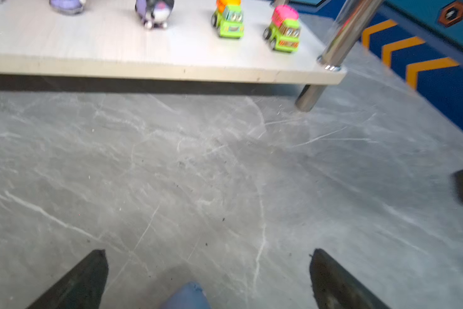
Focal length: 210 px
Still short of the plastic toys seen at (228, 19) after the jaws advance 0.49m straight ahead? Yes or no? No
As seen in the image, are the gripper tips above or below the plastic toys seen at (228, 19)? Below
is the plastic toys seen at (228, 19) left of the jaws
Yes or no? No
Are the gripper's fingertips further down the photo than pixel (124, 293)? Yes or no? No
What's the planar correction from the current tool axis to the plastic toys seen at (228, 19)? 0.021m to the right, 0.095m up
